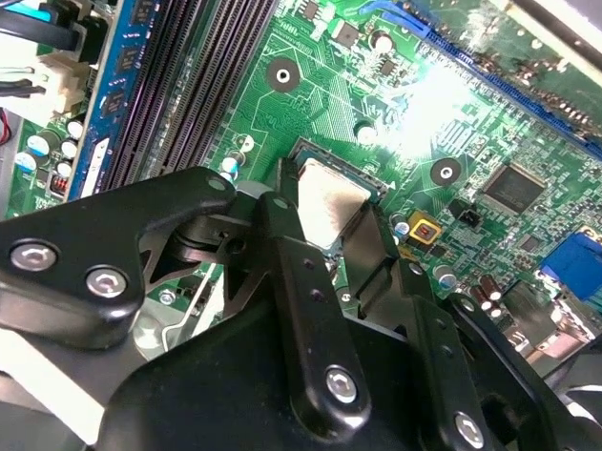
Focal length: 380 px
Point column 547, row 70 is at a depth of 3 in.
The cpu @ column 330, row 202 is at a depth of 6 in.
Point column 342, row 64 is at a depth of 5 in.
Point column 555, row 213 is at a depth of 6 in.
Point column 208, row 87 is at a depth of 6 in.
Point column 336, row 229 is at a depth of 6 in.
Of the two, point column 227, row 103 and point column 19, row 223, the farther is point column 227, row 103.
